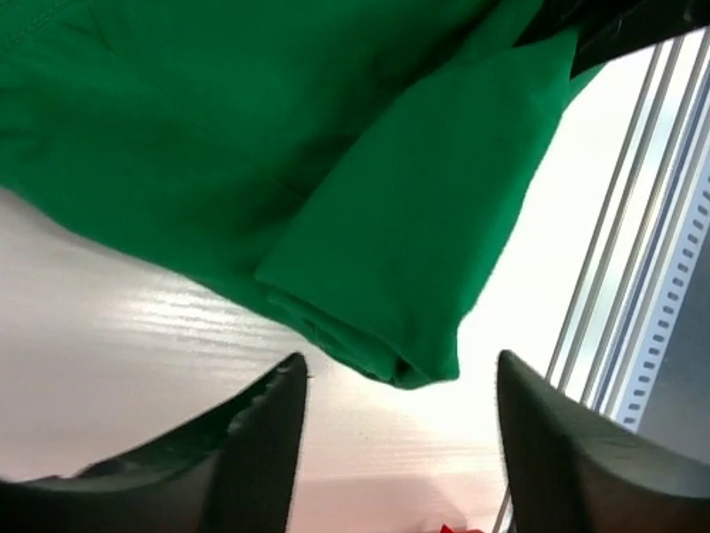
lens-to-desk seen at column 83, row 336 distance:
194 millimeters
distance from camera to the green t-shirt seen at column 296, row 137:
212 millimeters
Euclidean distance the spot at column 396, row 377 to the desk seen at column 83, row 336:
107 millimeters
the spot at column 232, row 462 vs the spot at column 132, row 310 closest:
the spot at column 232, row 462
